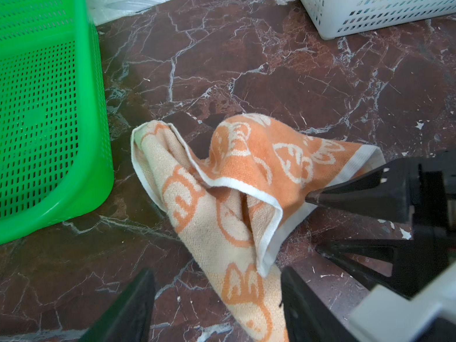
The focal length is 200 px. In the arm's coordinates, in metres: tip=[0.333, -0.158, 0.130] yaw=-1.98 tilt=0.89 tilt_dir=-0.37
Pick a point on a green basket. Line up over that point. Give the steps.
Green basket: pixel (26, 164)
Where the gripper would land: (220, 273)
Offset right in the picture ≈ -0.248 m
Offset up in the picture ≈ 0.114 m
Picture right, in the arm's axes = (cos(yaw), sin(yaw)) = (cos(-1.98), sin(-1.98)) = (-0.398, -0.917)
Picture up, in the arm's axes = (-sin(yaw), cos(yaw)) = (0.917, -0.398)
Move = offset right × picture right + offset up × picture up = -0.248 × (-0.398, -0.917) + 0.114 × (0.917, -0.398) = (0.203, 0.182) m
New position = tip + move = (0.333, -0.158) + (0.203, 0.182) = (0.536, 0.024) m
Distance to move = √(0.203² + 0.182²) = 0.273 m
Lined up already (within 0.02 m)? 0.273 ≥ 0.02, so no
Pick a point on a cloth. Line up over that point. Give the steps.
Cloth: pixel (231, 197)
Where the gripper would land: (220, 273)
Offset right in the picture ≈ 0.012 m
Offset up in the picture ≈ 0.056 m
Picture right, in the arm's axes = (cos(yaw), sin(yaw)) = (cos(-1.98), sin(-1.98)) = (-0.398, -0.917)
Picture up, in the arm's axes = (-sin(yaw), cos(yaw)) = (0.917, -0.398)
Move = offset right × picture right + offset up × picture up = 0.012 × (-0.398, -0.917) + 0.056 × (0.917, -0.398) = (0.047, -0.033) m
New position = tip + move = (0.333, -0.158) + (0.047, -0.033) = (0.380, -0.191) m
Distance to move = √(0.047² + (-0.033)²) = 0.057 m
Lined up already (within 0.02 m)? 0.057 ≥ 0.02, so no
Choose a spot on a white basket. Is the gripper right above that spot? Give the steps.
White basket: pixel (342, 14)
Where the gripper would land: (220, 273)
Offset right in the picture ≈ 0.169 m
Offset up in the picture ≈ 0.294 m
Picture right, in the arm's axes = (cos(yaw), sin(yaw)) = (cos(-1.98), sin(-1.98)) = (-0.398, -0.917)
Picture up, in the arm's axes = (-sin(yaw), cos(yaw)) = (0.917, -0.398)
Move = offset right × picture right + offset up × picture up = 0.169 × (-0.398, -0.917) + 0.294 × (0.917, -0.398) = (0.202, -0.272) m
New position = tip + move = (0.333, -0.158) + (0.202, -0.272) = (0.535, -0.430) m
Distance to move = √(0.202² + (-0.272)²) = 0.339 m
Lined up (within 0.02 m)? 0.339 ≥ 0.02, so no
